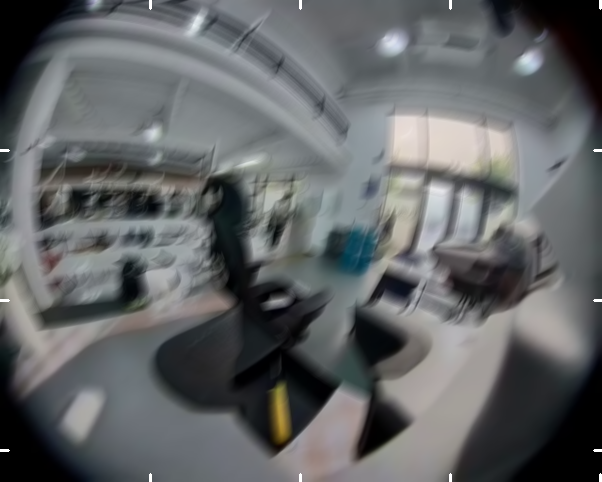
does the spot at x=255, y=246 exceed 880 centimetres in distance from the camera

no

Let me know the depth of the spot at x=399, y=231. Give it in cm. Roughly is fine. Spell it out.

three hundred twenty-four centimetres

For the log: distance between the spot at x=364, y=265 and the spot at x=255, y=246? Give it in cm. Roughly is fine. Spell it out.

three hundred twelve centimetres

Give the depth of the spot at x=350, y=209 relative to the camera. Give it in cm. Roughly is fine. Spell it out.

three hundred eighty-two centimetres

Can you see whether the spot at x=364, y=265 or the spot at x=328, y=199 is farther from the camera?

the spot at x=328, y=199

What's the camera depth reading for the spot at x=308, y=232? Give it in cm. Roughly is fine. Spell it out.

four hundred nine centimetres

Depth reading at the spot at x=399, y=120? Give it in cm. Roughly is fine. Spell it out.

two hundred eighty-three centimetres

